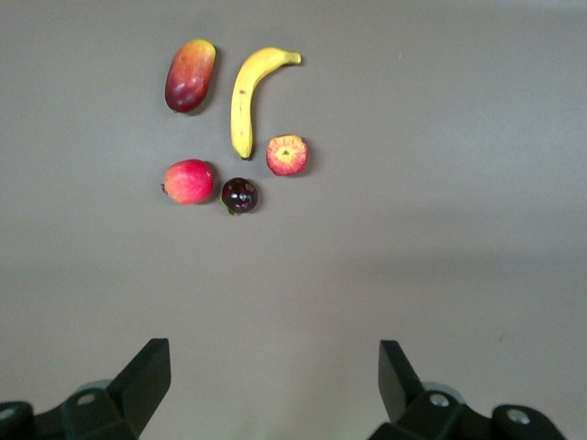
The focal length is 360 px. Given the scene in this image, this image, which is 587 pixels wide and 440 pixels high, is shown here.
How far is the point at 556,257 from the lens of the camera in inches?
24.19

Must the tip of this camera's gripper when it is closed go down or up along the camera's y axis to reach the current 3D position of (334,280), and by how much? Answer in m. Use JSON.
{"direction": "down", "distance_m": 0.041}

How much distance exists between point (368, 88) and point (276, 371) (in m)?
0.538

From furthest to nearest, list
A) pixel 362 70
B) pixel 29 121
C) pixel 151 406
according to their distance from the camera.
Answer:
pixel 29 121, pixel 362 70, pixel 151 406

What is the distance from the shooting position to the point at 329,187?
0.620 metres

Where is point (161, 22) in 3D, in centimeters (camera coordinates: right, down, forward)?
(-22.8, -34.2, 59.8)

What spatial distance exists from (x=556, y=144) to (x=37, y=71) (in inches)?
35.43

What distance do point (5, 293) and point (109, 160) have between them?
339 millimetres

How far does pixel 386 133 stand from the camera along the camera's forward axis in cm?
60.3

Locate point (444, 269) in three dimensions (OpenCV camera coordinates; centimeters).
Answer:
(26.2, 8.0, 62.8)

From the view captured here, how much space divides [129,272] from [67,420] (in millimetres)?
619

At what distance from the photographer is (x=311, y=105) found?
0.604 metres

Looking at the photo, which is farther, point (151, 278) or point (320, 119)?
point (151, 278)

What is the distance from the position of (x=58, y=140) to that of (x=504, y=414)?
751 mm

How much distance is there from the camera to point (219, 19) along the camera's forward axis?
0.593m

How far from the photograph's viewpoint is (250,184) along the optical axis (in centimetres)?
59.0

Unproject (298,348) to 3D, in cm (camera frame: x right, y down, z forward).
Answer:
(0.4, 23.3, 66.4)

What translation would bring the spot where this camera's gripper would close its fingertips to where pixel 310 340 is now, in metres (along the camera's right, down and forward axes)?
(0.036, 0.154, 0.496)

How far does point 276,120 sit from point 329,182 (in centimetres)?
14.1

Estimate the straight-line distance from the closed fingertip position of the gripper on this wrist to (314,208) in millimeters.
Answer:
473

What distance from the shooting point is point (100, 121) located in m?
0.625

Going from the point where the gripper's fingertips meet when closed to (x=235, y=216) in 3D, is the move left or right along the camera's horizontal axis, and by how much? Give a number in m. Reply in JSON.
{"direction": "left", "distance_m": 0.099}

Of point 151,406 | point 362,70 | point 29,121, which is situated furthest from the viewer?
point 29,121

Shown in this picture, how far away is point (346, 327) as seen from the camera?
65.3 cm

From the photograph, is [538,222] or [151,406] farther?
[538,222]

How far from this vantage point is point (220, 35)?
1.955ft

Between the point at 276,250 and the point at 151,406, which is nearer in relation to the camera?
the point at 151,406
